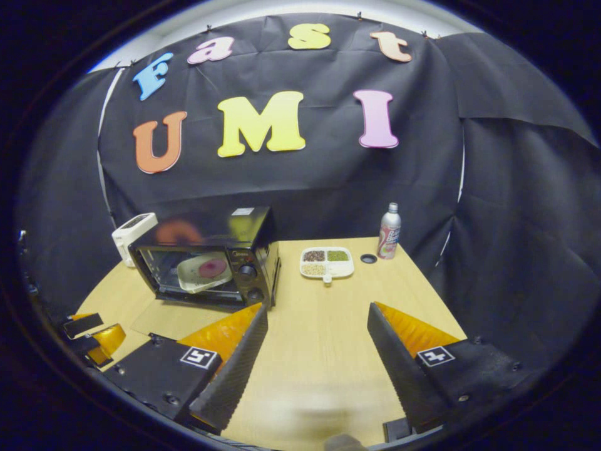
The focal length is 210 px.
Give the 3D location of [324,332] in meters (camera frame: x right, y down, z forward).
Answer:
(0.045, 0.248, 0.351)

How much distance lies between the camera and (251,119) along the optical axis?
0.659m

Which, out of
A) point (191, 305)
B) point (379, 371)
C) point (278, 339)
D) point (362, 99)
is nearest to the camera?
point (379, 371)

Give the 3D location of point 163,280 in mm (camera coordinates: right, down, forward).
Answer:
(-378, 165, 431)

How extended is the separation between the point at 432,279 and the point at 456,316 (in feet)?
0.963

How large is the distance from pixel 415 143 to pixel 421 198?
266 mm

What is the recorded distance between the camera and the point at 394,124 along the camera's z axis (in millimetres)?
626

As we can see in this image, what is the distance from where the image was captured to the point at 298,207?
0.775 meters

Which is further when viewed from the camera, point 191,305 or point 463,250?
point 463,250

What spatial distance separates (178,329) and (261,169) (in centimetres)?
65.5

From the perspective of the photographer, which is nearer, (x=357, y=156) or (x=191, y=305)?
(x=191, y=305)

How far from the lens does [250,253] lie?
1.130 ft

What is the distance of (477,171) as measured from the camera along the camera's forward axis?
54.7 cm

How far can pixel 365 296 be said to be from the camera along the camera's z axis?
0.443 metres

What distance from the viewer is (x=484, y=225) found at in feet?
1.772

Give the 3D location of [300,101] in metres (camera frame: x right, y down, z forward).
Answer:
(-0.011, -0.543, 0.629)

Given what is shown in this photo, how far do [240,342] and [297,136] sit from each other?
74.3 centimetres

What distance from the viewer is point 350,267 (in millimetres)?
547

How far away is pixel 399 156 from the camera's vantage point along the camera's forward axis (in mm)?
677

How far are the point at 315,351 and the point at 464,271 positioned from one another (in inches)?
31.17

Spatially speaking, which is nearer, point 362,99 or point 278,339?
point 278,339

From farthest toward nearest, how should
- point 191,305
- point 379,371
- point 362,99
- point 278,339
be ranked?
1. point 362,99
2. point 191,305
3. point 278,339
4. point 379,371

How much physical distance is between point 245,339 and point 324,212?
2.323 ft
